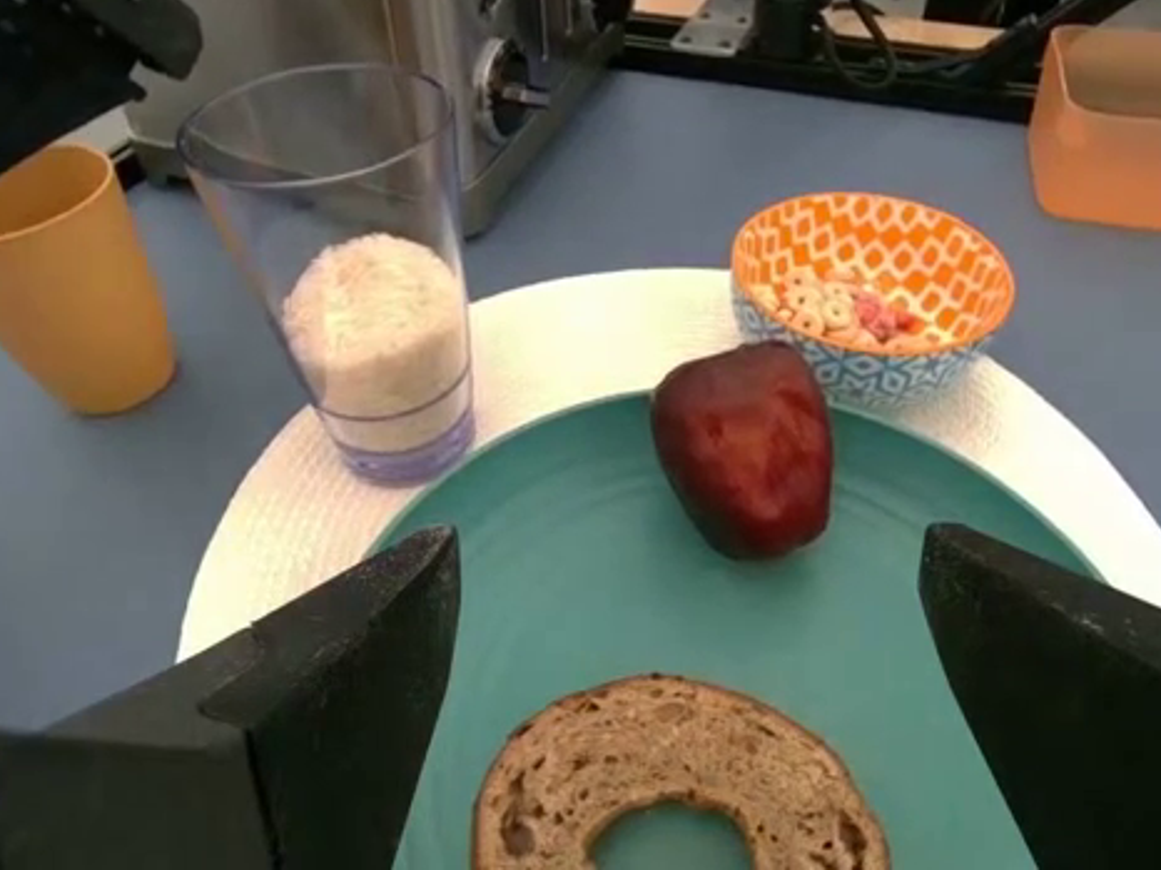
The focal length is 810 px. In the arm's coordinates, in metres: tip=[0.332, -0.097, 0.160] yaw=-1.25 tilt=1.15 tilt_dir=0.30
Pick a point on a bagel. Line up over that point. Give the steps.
Bagel: at (678, 791)
Where the gripper would land: below the image
Offset right in the image ≈ 0.013 m
Offset up in the image ≈ 0.026 m
Image right, in the arm's axes = (cos(yaw), sin(yaw)) = (cos(-1.25), sin(-1.25)) = (0.315, -0.949)
Image up, in the arm's axes = (-sin(yaw), cos(yaw)) = (0.949, 0.315)
Move = offset right · image right + offset up · image up = 0.013 · (0.315, -0.949) + 0.026 · (0.949, 0.315) = (0.029, -0.004) m
Target = tip + move = (0.332, -0.097) + (0.029, -0.004) = (0.361, -0.101) m
Length of the move = √(0.029² + (-0.004)²) = 0.029 m
Lined up already (within 0.02 m)? 0.029 ≥ 0.02, so no
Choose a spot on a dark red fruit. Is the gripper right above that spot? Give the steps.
Dark red fruit: at (748, 447)
Where the gripper would land: below the image
Offset right in the image ≈ 0.037 m
Offset up in the image ≈ 0.121 m
Image right, in the arm's axes = (cos(yaw), sin(yaw)) = (cos(-1.25), sin(-1.25)) = (0.315, -0.949)
Image up, in the arm's axes = (-sin(yaw), cos(yaw)) = (0.949, 0.315)
Move = offset right · image right + offset up · image up = 0.037 · (0.315, -0.949) + 0.121 · (0.949, 0.315) = (0.126, 0.003) m
Target = tip + move = (0.332, -0.097) + (0.126, 0.003) = (0.458, -0.094) m
Length of the move = √(0.126² + 0.003²) = 0.126 m
Lined up (within 0.02 m)? 0.126 ≥ 0.02, so no
